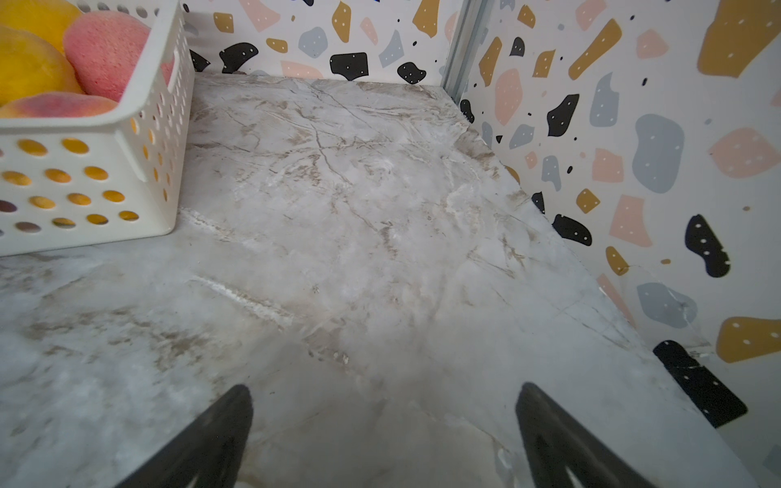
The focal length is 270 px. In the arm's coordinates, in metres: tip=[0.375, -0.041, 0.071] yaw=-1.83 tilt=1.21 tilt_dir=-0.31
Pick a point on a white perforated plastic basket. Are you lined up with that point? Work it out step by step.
White perforated plastic basket: at (99, 166)
Spot straight below the gripper: (369, 433)
Offset right in the image: about -0.146 m
Offset up in the image: about 0.089 m
Image right, in the arm's axes = (cos(yaw), sin(yaw)) = (cos(-1.83), sin(-1.83)) = (-0.256, -0.967)
Image up, in the arm's axes = (-sin(yaw), cos(yaw)) = (0.967, -0.256)
Move = offset right * image right + offset up * image up = -0.146 * (-0.256, -0.967) + 0.089 * (0.967, -0.256) = (0.123, 0.118) m
Goal = tip + move = (0.375, -0.041) + (0.123, 0.118) = (0.498, 0.077) m
Length of the move = sqrt(0.123^2 + 0.118^2) = 0.170 m
Lined up (within 0.02 m)? 0.170 >= 0.02, so no
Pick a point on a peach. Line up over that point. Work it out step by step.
Peach: at (104, 41)
Spot straight below the gripper: (369, 433)
Offset right in the image: about -0.214 m
Offset up in the image: about 0.208 m
Image right, in the arm's axes = (cos(yaw), sin(yaw)) = (cos(-1.83), sin(-1.83)) = (-0.256, -0.967)
Image up, in the arm's axes = (-sin(yaw), cos(yaw)) = (0.967, -0.256)
Move = offset right * image right + offset up * image up = -0.214 * (-0.256, -0.967) + 0.208 * (0.967, -0.256) = (0.256, 0.154) m
Goal = tip + move = (0.375, -0.041) + (0.256, 0.154) = (0.631, 0.113) m
Length of the move = sqrt(0.256^2 + 0.154^2) = 0.299 m
Lined up already (within 0.02 m)? 0.299 >= 0.02, so no
